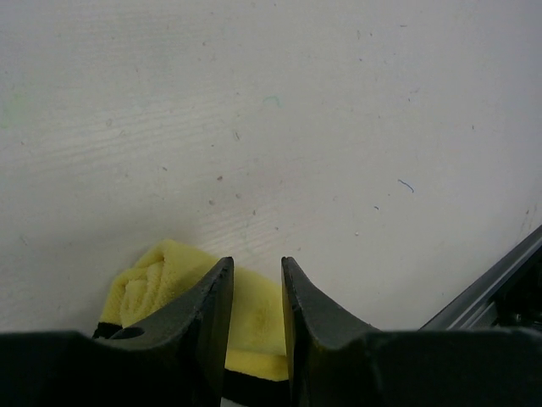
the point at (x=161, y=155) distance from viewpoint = 18 centimetres
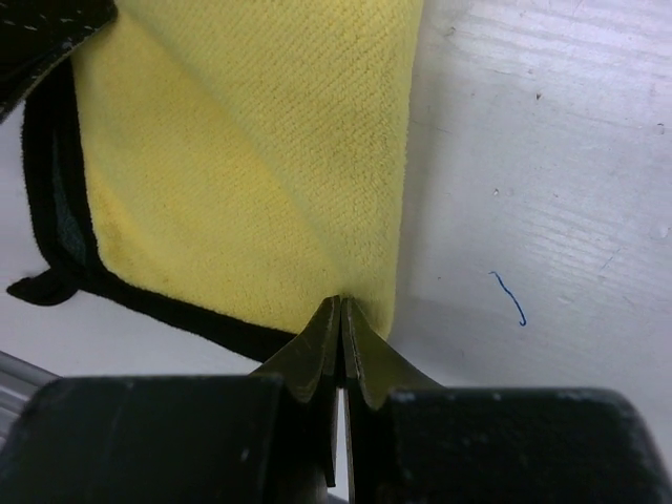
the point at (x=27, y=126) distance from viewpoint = 16 centimetres
